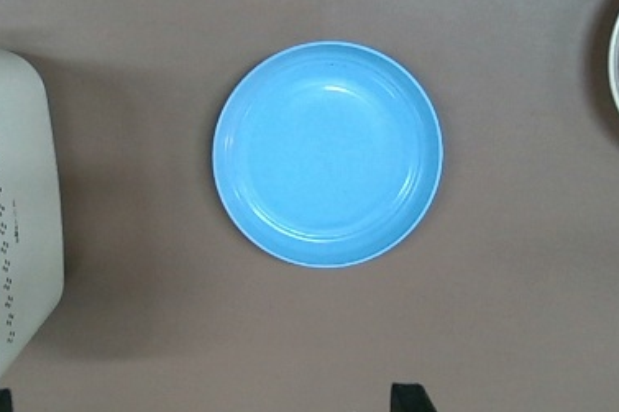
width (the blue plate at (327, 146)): 7.9 inches.
